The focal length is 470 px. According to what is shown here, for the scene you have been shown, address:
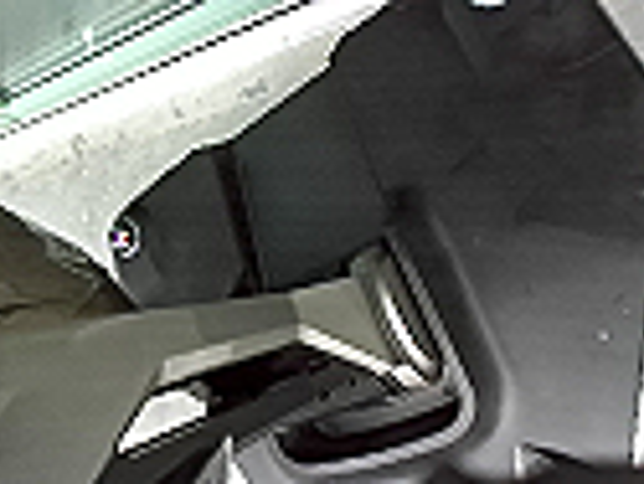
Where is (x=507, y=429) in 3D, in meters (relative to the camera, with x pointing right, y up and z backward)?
(0.161, -0.164, -0.406)

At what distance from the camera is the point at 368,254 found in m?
0.406

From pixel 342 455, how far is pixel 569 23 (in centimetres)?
43.6

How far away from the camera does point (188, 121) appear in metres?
0.982

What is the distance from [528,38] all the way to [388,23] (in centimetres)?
13.6

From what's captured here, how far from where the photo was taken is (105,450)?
0.555 ft

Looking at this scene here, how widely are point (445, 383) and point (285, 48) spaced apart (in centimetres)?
66.3

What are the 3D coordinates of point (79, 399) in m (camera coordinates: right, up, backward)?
(-0.091, -0.059, -0.173)

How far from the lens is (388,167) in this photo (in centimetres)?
46.4

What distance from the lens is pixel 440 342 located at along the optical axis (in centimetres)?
40.2

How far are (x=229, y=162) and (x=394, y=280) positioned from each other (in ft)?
1.009

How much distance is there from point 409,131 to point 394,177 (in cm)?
4.7

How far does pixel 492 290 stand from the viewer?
414mm

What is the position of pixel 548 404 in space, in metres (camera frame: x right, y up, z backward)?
(0.190, -0.137, -0.394)

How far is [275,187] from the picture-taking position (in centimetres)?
56.3

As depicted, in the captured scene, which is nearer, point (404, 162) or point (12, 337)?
point (12, 337)

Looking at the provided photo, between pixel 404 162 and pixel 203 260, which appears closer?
pixel 404 162

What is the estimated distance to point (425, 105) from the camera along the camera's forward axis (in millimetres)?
452

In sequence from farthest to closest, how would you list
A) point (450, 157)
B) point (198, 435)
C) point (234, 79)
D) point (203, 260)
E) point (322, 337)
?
point (234, 79)
point (203, 260)
point (450, 157)
point (322, 337)
point (198, 435)

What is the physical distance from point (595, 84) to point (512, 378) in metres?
0.255

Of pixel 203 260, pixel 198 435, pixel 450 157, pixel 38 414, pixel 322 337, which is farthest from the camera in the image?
pixel 203 260

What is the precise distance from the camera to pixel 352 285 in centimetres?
36.5

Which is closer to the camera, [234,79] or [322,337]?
[322,337]
